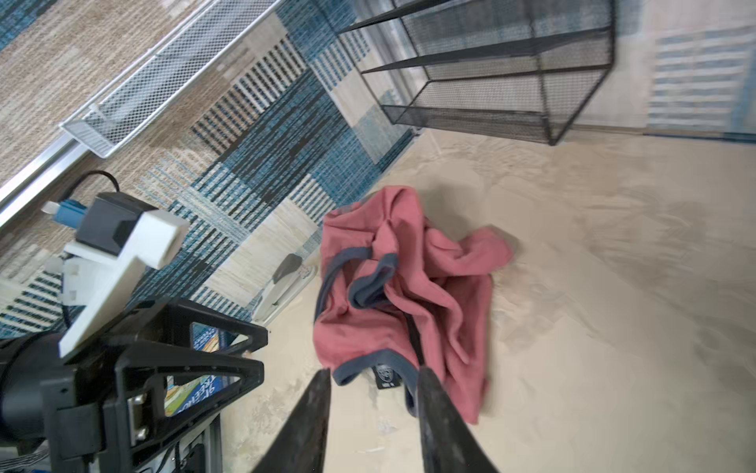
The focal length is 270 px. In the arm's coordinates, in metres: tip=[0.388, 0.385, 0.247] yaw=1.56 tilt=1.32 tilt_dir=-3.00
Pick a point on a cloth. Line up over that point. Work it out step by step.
Cloth: pixel (405, 291)
Where the gripper would land: (509, 468)
Offset right in the image ≈ -0.051 m
Offset up in the image ≈ 0.153 m
Image right, in the arm's axes = (cos(yaw), sin(yaw)) = (cos(1.56), sin(1.56)) = (0.011, 1.000)
Image up, in the arm's axes = (-sin(yaw), cos(yaw)) = (-1.000, 0.011)
Move = offset right · image right + offset up · image up = -0.051 · (0.011, 1.000) + 0.153 · (-1.000, 0.011) = (-0.154, -0.049) m
Goal = tip + move = (0.388, 0.385) + (-0.154, -0.049) = (0.234, 0.336) m
Distance to move = √((-0.154)² + (-0.049)²) = 0.162 m
Lined up already (within 0.02 m)? 0.162 ≥ 0.02, so no
